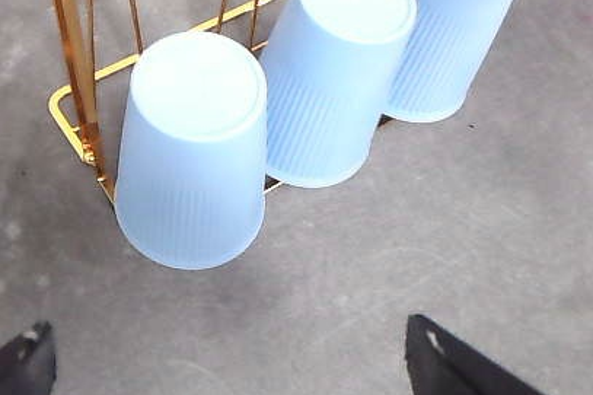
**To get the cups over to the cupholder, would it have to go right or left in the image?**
Left.

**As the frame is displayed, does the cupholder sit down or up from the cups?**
Up.

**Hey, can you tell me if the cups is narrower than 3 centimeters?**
No.

